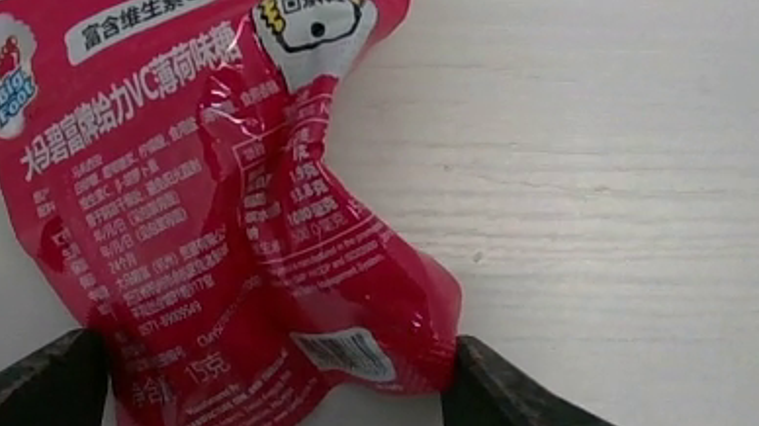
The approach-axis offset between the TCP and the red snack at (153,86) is 1.9 centimeters.
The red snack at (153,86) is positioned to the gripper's left.
